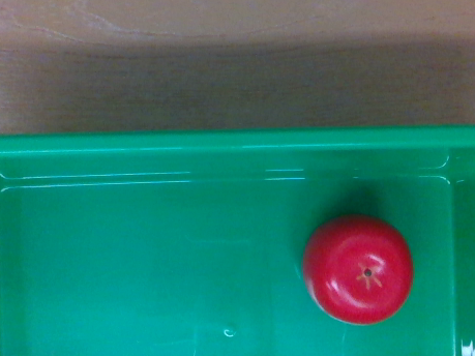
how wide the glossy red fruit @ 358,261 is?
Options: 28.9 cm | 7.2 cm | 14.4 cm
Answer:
7.2 cm
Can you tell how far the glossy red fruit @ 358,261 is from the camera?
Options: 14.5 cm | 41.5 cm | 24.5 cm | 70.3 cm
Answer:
41.5 cm
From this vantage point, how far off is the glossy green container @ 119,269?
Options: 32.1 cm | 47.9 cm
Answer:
47.9 cm
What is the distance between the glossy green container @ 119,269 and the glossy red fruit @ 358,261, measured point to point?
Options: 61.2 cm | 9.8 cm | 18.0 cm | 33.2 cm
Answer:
18.0 cm
